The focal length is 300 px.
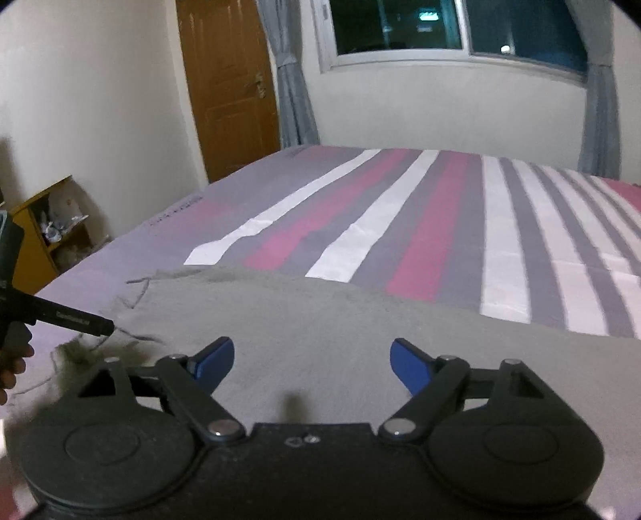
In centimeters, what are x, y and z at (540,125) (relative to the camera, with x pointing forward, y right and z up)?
(113.4, 120.1, 80.6)

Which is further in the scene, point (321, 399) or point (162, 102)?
point (162, 102)

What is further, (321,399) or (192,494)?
(321,399)

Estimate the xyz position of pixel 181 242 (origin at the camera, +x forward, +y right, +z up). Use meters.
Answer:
(0.514, -0.254, 0.059)

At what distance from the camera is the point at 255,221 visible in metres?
0.55

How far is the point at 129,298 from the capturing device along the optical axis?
0.38 metres

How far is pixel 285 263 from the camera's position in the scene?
408mm

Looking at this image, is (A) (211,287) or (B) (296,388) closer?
(B) (296,388)

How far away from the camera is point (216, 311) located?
33.6 cm

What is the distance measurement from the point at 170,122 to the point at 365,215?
2.22 meters

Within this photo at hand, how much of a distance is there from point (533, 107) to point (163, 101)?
252.1 centimetres

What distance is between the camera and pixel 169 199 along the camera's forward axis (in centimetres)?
215.3

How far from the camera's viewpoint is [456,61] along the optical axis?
1.20 m

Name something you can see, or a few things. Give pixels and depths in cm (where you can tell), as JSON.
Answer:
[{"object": "dark window", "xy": [440, 28]}, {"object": "brown door", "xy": [228, 80], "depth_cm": 176.7}, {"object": "pants", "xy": [320, 320], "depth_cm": 30.5}, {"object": "bed", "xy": [440, 208], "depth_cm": 50.3}]

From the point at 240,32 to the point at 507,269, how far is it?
2.16 metres

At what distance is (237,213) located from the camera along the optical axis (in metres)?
0.60

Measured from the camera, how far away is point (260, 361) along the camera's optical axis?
0.26 meters

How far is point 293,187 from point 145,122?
73.38 inches
